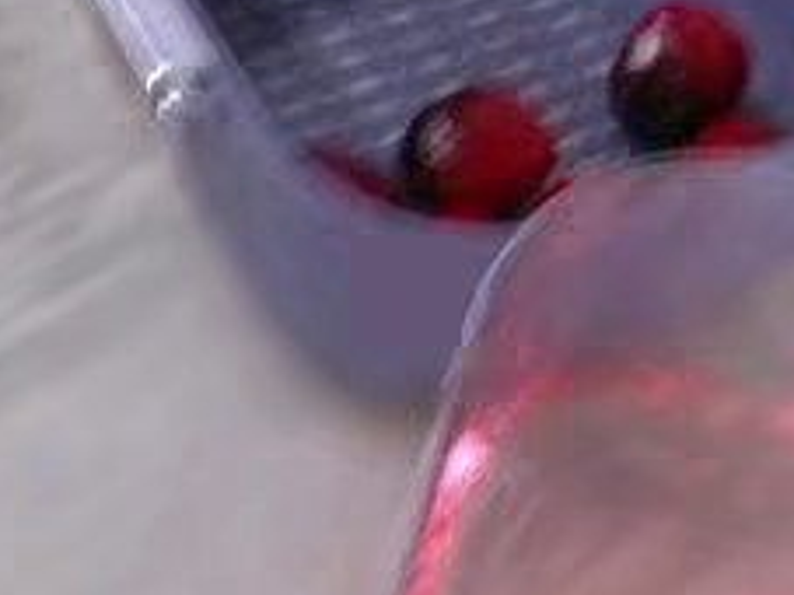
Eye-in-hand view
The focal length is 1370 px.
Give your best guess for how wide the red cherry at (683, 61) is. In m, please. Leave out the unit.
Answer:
0.030
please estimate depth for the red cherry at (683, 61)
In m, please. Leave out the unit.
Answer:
0.289
